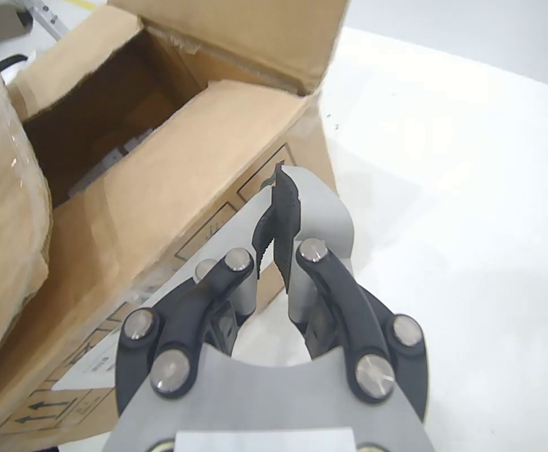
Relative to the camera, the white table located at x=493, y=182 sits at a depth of 22.5 cm.
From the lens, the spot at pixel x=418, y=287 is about 22.2 cm away.
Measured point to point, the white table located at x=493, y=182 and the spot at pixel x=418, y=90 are 13.0 cm apart.
